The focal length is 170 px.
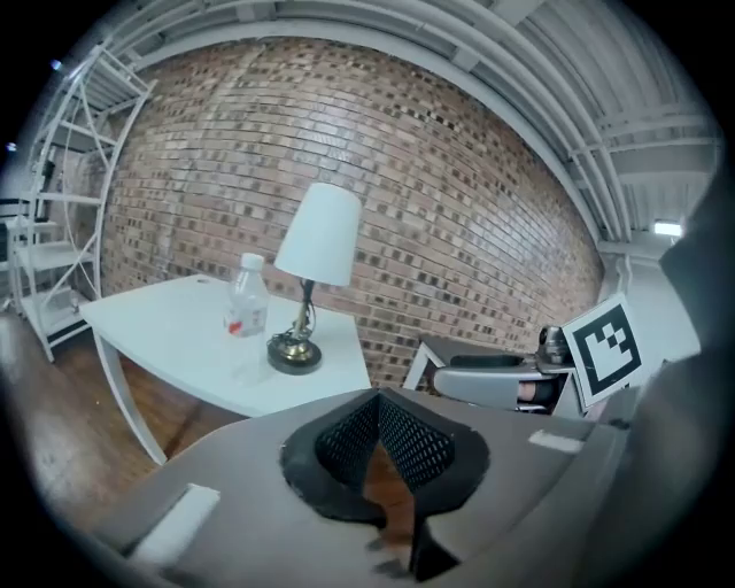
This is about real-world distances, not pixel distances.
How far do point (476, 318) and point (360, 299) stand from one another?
2.444 feet

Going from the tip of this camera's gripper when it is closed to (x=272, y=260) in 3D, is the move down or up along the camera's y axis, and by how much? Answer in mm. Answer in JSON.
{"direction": "up", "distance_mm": 218}

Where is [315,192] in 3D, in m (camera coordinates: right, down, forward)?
(-0.103, -0.189, 0.279)

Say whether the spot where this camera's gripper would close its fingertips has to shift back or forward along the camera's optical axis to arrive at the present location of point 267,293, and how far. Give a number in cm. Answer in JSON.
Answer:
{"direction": "forward", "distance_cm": 14.5}

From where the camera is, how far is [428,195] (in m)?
0.77

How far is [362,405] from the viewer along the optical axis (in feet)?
0.29

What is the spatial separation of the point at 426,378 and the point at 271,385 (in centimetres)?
97.3

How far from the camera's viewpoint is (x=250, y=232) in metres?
0.67

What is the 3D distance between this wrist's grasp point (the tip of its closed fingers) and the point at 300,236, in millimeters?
266

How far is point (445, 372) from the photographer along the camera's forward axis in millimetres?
146

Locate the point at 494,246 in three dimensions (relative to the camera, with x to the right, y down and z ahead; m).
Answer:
(0.750, -0.304, 0.905)

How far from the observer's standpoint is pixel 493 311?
1.01 metres

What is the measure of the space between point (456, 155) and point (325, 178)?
72.3cm

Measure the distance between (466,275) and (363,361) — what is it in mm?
775

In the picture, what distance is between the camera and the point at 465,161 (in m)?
0.76

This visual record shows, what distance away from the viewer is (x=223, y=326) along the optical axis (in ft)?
1.26

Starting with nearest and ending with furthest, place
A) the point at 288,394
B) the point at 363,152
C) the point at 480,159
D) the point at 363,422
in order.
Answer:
1. the point at 363,422
2. the point at 288,394
3. the point at 363,152
4. the point at 480,159

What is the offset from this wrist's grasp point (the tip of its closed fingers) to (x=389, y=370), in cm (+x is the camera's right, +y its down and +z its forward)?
(9.9, 38.0, 84.7)

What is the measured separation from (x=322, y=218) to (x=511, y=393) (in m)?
0.34

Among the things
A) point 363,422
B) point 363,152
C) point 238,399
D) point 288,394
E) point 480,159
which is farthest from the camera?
point 480,159

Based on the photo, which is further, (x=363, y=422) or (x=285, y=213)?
(x=285, y=213)

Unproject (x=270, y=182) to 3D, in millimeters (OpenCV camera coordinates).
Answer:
(-456, -516, 632)

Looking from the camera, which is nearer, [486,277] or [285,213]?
[285,213]

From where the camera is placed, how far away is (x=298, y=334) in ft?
1.20

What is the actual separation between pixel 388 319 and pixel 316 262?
65.4cm

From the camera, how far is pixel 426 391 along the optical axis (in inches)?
40.99

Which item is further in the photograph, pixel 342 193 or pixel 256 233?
pixel 256 233
